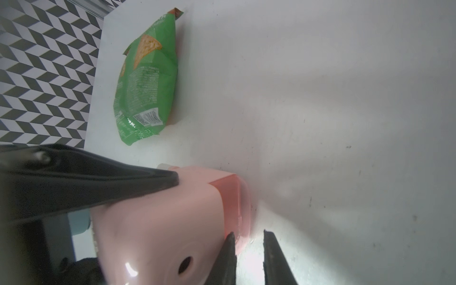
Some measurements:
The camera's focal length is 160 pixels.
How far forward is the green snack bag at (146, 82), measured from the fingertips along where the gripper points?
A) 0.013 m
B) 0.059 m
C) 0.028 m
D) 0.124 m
D
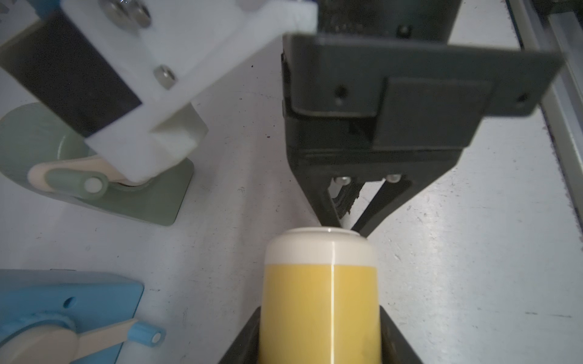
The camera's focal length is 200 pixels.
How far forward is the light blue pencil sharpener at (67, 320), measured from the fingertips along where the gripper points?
0.008 m
